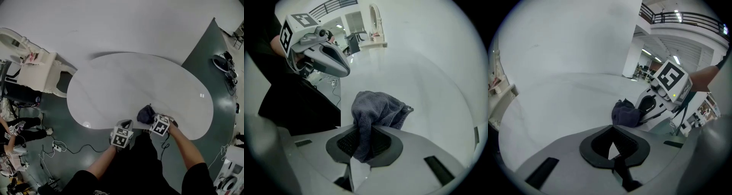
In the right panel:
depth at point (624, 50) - 17.0 inches.
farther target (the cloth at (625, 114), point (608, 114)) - Point (608, 114).
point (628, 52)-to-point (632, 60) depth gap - 108.9 inches.
